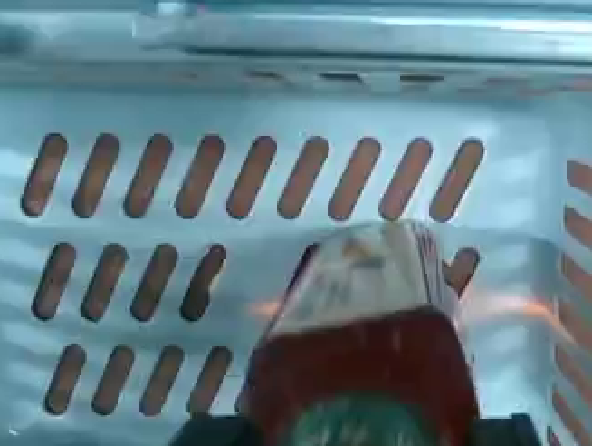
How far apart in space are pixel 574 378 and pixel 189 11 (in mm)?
213

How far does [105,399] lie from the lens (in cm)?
33.6

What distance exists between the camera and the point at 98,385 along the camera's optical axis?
334mm

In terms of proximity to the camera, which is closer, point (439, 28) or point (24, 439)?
point (439, 28)

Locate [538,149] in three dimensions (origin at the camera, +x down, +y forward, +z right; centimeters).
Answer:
(-3.1, 27.9, 10.0)

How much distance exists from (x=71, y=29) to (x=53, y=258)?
0.21 metres

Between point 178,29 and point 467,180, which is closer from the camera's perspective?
point 178,29

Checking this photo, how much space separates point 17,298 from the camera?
0.33 m

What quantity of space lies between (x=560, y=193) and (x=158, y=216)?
16.9cm

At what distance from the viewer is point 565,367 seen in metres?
0.27

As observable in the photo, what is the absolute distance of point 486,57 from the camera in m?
0.12

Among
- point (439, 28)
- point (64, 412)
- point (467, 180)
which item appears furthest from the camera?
point (64, 412)

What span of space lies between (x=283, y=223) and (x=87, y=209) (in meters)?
0.08

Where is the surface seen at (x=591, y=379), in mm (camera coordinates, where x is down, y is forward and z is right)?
(58, 244, 108)

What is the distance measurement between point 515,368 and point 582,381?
52 millimetres

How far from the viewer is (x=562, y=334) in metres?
0.28

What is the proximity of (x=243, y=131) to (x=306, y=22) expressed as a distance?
18.5cm

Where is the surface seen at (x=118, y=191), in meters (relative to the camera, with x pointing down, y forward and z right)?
(-0.013, 0.311, -0.074)

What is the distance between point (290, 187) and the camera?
0.30 meters

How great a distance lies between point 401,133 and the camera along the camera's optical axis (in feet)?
0.95

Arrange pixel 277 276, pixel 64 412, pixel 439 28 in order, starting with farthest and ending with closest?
pixel 64 412
pixel 277 276
pixel 439 28

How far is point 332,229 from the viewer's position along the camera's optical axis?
0.30 metres

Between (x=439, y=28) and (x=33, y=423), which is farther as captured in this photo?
(x=33, y=423)
